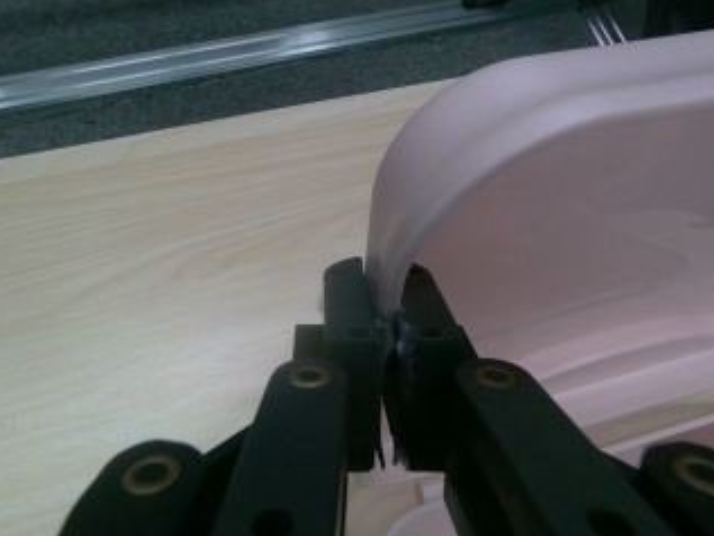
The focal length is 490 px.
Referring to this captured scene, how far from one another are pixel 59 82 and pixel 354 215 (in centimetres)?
102.3

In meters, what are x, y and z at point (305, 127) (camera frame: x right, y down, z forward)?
(-0.040, -0.107, 0.369)

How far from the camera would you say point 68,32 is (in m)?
1.08

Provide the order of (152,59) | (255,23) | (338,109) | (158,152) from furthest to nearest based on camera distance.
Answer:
1. (255,23)
2. (152,59)
3. (338,109)
4. (158,152)

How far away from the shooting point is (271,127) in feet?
1.20

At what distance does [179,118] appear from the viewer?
3.571 ft

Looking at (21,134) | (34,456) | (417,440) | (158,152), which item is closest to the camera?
(417,440)

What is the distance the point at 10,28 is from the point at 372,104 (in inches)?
44.33

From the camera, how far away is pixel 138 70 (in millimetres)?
1082

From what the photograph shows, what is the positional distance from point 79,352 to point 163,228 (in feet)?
0.31

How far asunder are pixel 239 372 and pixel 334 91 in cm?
101.4

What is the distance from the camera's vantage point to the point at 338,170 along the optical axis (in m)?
0.36

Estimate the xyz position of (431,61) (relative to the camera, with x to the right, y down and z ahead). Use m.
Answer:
(0.188, -0.529, 1.268)

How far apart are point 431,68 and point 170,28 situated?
2.133 ft

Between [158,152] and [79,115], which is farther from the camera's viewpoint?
[79,115]

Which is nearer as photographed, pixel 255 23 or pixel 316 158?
pixel 316 158

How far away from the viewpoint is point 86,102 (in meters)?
1.06

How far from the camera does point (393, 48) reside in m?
1.26

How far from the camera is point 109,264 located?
31.2cm

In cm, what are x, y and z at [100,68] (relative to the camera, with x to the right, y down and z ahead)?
(-58.3, -45.3, 106.7)

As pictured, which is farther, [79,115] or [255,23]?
[255,23]

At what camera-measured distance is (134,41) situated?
3.622 ft

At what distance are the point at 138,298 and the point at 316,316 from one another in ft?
0.38
